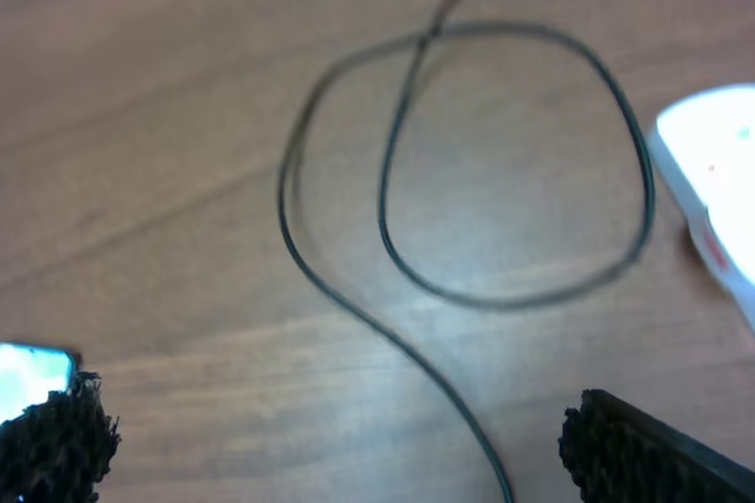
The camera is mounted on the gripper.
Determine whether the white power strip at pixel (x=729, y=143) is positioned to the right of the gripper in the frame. yes
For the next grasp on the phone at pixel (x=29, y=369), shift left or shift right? left
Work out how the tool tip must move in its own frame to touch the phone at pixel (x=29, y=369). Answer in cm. left: 23.8 / down: 16.2 / forward: 20.3
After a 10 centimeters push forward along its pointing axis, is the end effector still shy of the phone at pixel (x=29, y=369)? yes
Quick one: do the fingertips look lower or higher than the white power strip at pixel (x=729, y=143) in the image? lower
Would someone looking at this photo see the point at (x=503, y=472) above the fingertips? no
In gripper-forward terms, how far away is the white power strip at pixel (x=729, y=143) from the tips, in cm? 17.7
